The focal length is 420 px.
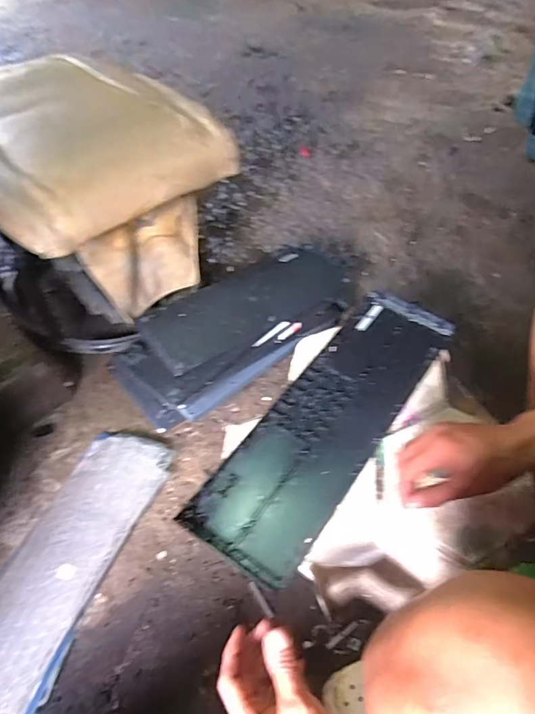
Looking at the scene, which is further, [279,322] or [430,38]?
[430,38]

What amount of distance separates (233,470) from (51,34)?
2.185m

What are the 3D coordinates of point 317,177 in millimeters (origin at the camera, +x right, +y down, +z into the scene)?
(172, -535, 1442)

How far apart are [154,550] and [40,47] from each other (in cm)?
212.8

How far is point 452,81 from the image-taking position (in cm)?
178.6

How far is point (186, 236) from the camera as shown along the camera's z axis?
3.226 ft

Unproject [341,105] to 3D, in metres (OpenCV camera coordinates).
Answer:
(0.281, -0.859, 1.671)

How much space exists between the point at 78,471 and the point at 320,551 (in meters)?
0.508

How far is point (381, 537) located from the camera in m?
0.480

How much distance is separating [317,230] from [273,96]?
2.378ft

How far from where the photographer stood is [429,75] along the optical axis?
5.999 feet

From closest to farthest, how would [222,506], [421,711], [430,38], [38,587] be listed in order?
1. [421,711]
2. [222,506]
3. [38,587]
4. [430,38]

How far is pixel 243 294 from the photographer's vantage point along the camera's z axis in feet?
2.820

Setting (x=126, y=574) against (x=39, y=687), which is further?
(x=126, y=574)

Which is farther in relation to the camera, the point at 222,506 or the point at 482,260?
the point at 482,260

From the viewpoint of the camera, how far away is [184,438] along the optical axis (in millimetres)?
831

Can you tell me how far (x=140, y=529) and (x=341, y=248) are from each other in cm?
87.6

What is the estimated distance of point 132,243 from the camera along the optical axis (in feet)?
2.911

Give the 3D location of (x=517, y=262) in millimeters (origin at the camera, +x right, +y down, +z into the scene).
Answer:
(673, -239, 1122)

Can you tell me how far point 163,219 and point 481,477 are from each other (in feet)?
2.503

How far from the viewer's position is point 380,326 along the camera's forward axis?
25.44 inches

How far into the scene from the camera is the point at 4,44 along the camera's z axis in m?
2.092

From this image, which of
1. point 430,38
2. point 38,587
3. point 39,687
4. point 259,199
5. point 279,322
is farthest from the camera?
point 430,38
